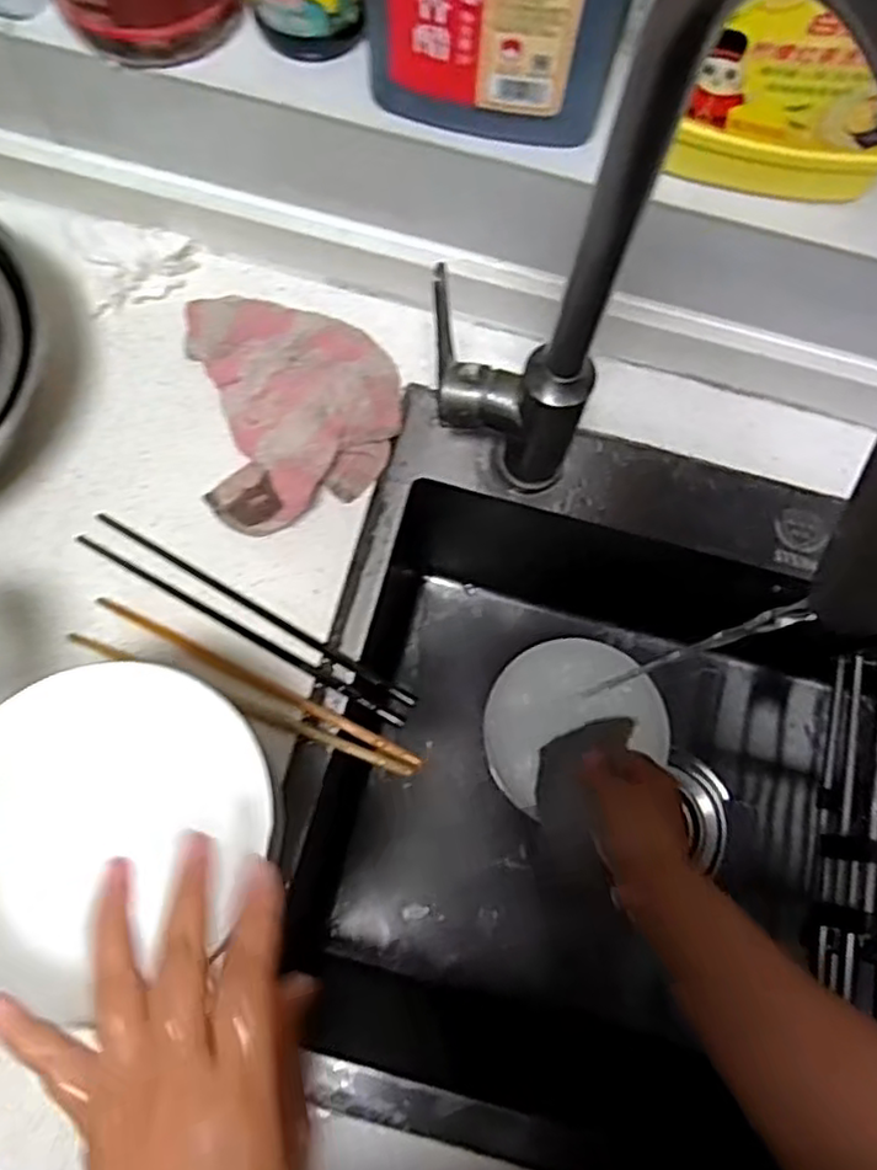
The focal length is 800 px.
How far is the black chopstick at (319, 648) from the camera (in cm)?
51.6
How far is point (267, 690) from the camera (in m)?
0.499
